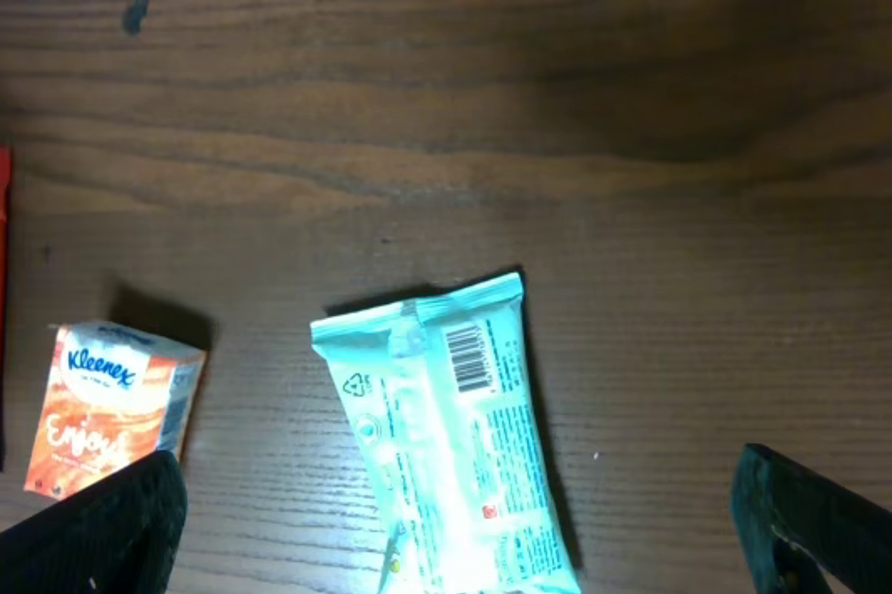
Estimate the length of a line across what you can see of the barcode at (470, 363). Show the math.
Real size ~ 2.3 cm
Edges: (462, 329), (477, 389)
Size in pixels = sqrt((477 - 462)**2 + (389 - 329)**2) = 62 px
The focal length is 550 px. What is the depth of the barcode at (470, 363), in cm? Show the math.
Depth = focal length * real size / size in pixels = 550 * 2.3 / 62 = 20.4 cm
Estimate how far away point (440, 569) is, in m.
0.20
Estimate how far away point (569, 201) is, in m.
0.21
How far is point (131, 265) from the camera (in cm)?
24.0
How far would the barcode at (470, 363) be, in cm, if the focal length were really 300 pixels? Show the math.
Depth = focal length * real size / size in pixels = 300 * 2.3 / 62 = 11.1 cm
